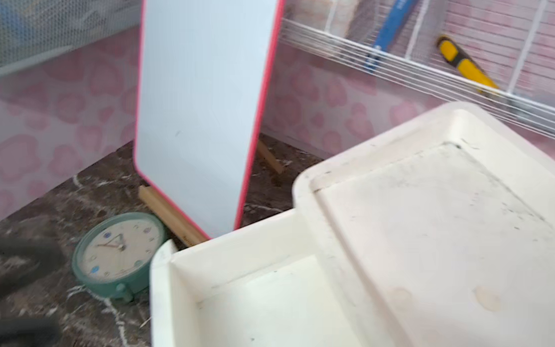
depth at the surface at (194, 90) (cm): 48.9
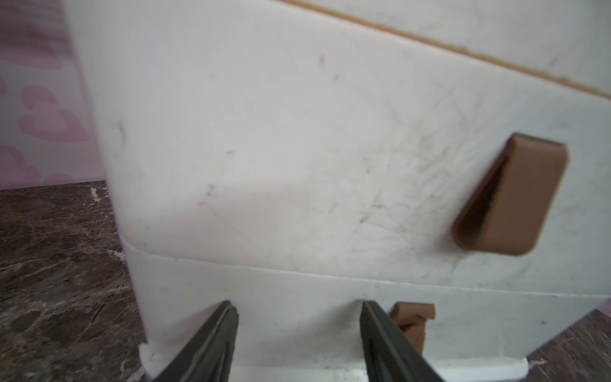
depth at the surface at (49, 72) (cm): 27.6
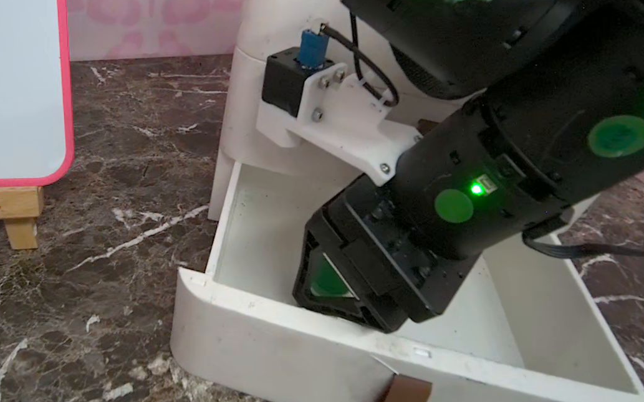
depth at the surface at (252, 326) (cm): 22.3
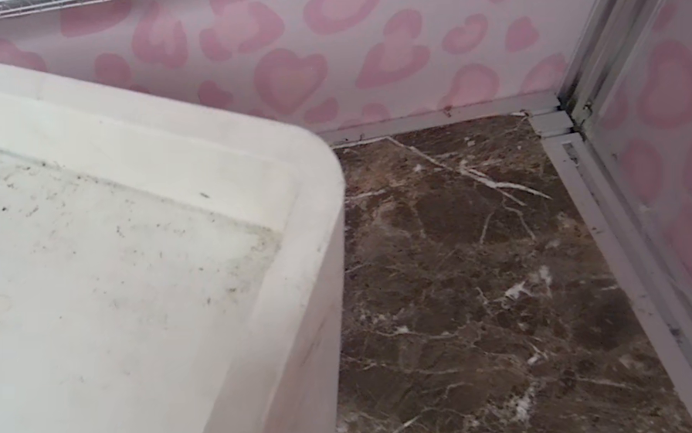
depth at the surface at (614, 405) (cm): 42.2
